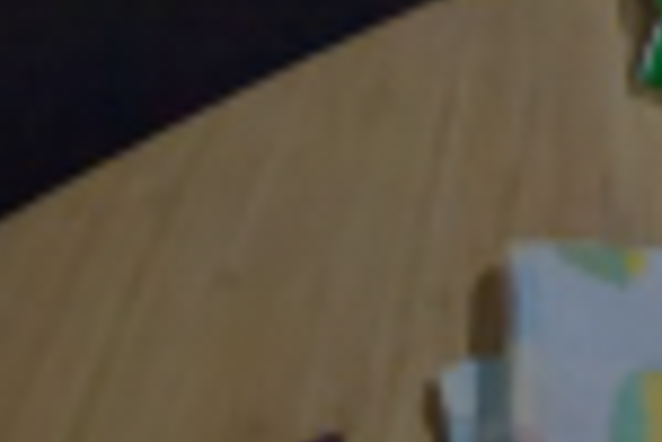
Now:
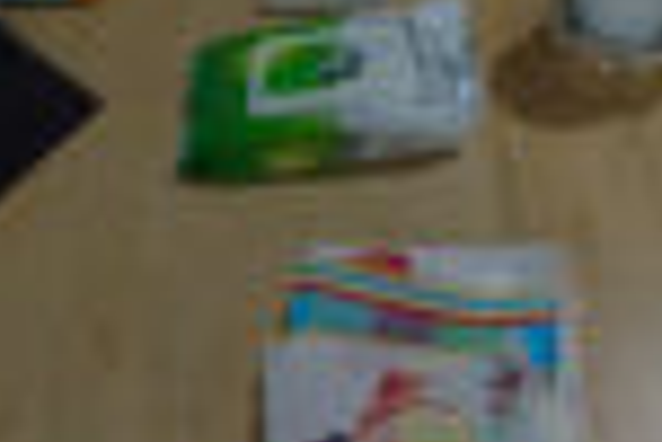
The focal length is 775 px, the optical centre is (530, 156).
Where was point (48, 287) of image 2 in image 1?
[428, 200]
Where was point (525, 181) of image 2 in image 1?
out of view
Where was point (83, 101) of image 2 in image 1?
out of view
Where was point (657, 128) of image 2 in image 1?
out of view
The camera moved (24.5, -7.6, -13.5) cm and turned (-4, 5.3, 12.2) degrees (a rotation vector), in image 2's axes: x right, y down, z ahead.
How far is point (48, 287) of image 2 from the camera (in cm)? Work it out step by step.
In image 1: (428, 200)
Lens distortion: too large to triangulate
Depth ≈ 41.8 cm
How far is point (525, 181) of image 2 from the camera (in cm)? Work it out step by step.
In image 1: out of view, so can't triangulate
Depth ≈ 50.0 cm
